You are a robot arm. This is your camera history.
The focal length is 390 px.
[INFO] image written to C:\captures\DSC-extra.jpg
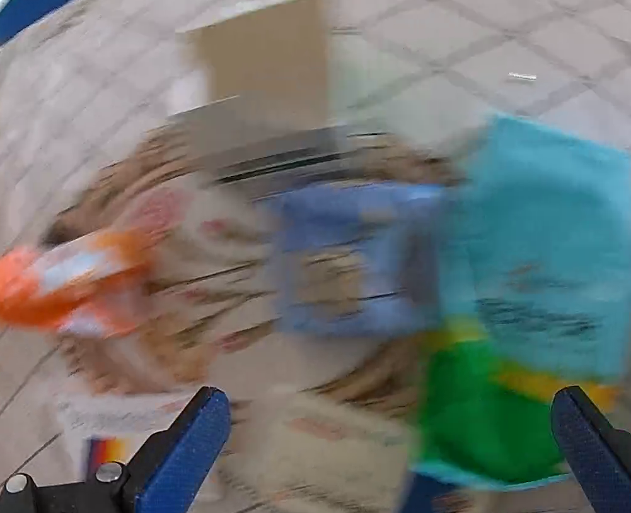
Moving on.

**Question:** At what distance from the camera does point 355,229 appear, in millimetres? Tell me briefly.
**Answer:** Looking through the camera, point 355,229 is about 187 millimeters away.

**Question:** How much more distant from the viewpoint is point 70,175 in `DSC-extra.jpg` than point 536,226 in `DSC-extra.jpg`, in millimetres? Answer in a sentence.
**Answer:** Point 70,175 in `DSC-extra.jpg` is more remote from the camera than point 536,226 in `DSC-extra.jpg` by 110 millimeters.

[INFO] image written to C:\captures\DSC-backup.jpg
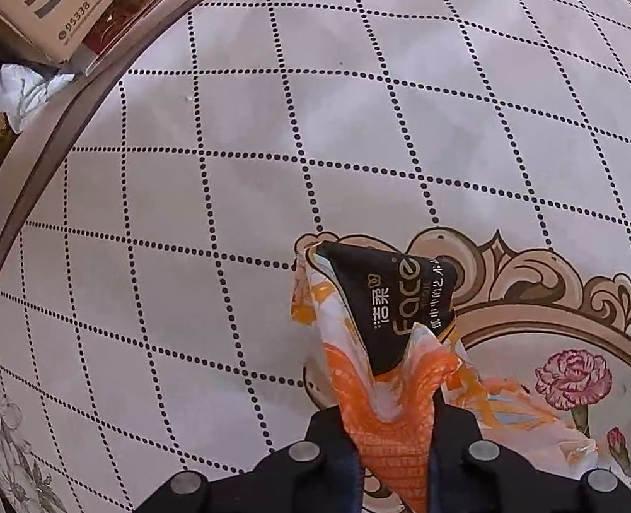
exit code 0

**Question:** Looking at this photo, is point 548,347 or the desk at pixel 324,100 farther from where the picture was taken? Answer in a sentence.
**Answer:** Seen from the camera, of point 548,347 and the desk at pixel 324,100 the further one is the desk at pixel 324,100.

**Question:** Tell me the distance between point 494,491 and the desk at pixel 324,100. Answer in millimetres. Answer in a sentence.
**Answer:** The segment joining point 494,491 and the desk at pixel 324,100 has a length of 207 millimeters.

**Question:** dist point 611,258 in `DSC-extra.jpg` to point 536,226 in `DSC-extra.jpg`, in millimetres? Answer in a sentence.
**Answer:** The vector from point 611,258 in `DSC-extra.jpg` to point 536,226 in `DSC-extra.jpg` has a length of 41 millimeters.

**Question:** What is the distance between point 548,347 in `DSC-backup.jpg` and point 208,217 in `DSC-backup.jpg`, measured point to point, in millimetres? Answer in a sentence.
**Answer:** The 3D distance between point 548,347 in `DSC-backup.jpg` and point 208,217 in `DSC-backup.jpg` comes to 197 millimeters.

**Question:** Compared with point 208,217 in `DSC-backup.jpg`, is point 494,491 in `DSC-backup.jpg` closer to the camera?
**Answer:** yep

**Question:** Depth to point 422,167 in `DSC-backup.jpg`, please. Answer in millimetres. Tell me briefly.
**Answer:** Point 422,167 in `DSC-backup.jpg` lies at roughly 197 millimeters from the camera.

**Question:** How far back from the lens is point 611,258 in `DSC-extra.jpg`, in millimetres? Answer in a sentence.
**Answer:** The distance from the camera to point 611,258 in `DSC-extra.jpg` is 142 millimeters.

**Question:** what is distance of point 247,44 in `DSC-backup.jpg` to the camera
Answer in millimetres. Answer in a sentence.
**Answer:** Seen from the camera, point 247,44 in `DSC-backup.jpg` lies at a depth of 228 millimeters.

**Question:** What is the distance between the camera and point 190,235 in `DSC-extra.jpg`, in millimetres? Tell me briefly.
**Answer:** The camera is separated from point 190,235 in `DSC-extra.jpg` by 231 millimeters.

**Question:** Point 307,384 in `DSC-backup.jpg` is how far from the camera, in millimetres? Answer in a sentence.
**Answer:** Point 307,384 in `DSC-backup.jpg` has a depth from the camera of 189 millimeters.

